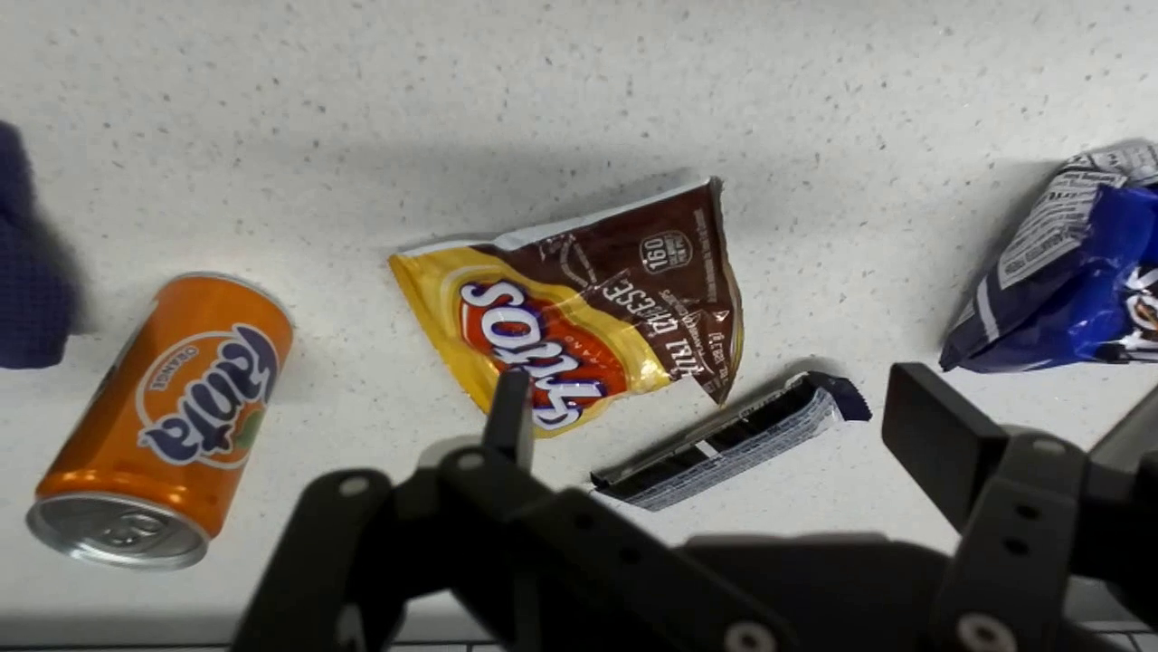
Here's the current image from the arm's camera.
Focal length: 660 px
9.2 cm wide hole, the upright can pass or not
(1) No
(2) Yes
2

How far into the scene is the black wrapper, counting from the camera?
(1) 34.4 cm
(2) 61.9 cm
(3) 111.7 cm
1

What's the 3D distance the black wrapper seen at (732, 443) to the upright can seen at (176, 408)?
(1) 13.7 cm
(2) 24.8 cm
2

Estimate the distance between the camera and the upright can.
(1) 37.2 cm
(2) 22.9 cm
2

